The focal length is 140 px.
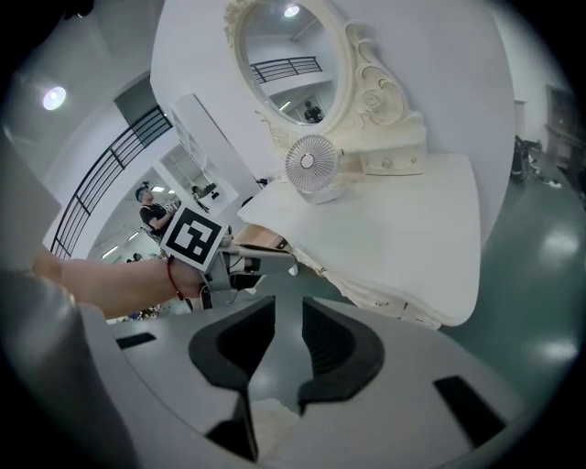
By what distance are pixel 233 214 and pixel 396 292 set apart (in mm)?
1444

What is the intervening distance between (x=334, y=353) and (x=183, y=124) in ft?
5.712

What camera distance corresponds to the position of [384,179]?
0.317 m

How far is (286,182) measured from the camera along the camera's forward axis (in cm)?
72.7

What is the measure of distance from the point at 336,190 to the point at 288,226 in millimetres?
170

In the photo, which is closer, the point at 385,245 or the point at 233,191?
the point at 385,245

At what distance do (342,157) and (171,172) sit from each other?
4.195m

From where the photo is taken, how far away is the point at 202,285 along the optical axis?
16.4 cm

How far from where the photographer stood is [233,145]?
1161mm

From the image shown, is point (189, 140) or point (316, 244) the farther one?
point (189, 140)

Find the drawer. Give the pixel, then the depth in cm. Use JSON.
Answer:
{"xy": [255, 240], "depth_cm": 74.1}

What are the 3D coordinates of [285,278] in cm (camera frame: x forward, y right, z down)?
(128.4, -7.0, 43.5)

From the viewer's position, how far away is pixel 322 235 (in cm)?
30.5

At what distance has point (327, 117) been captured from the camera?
40.1 centimetres

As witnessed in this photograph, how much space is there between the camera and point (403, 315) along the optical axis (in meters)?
0.239

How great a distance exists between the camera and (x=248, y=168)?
130.6 cm

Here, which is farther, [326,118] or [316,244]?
[326,118]

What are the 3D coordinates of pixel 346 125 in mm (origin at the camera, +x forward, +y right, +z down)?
(387, 184, -363)
